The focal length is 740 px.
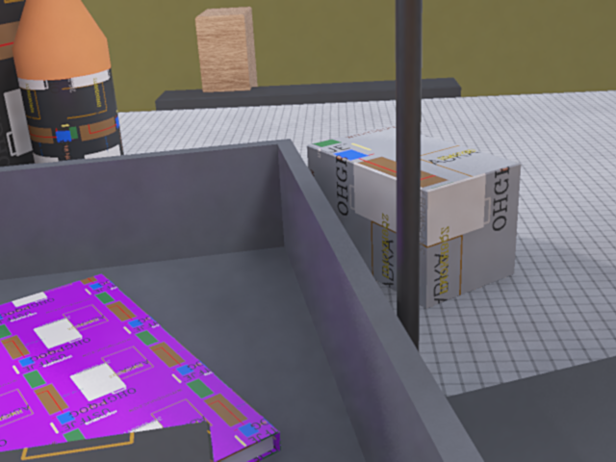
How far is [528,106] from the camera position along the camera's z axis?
83.5 cm

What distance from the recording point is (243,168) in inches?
18.84

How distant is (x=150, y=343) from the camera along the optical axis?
14.80 inches

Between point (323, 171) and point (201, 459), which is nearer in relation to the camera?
point (201, 459)

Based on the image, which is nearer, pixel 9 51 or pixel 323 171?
pixel 323 171

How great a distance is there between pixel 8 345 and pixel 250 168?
18.2cm

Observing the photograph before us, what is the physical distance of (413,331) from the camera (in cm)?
29.1

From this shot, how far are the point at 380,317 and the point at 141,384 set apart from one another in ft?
0.442

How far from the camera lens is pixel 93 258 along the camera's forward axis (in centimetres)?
48.3

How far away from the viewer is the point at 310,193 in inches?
15.23

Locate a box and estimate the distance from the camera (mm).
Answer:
[450, 209], 407 mm

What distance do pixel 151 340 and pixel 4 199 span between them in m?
0.154

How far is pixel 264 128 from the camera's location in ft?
2.644

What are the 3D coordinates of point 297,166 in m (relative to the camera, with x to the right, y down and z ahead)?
(-0.006, -0.038, 0.432)

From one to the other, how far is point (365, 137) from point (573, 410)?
24.4 cm

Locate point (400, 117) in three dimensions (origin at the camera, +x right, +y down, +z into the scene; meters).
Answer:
(0.032, -0.039, 0.259)

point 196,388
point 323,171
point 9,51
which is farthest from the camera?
point 9,51

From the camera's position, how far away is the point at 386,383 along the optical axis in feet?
0.816
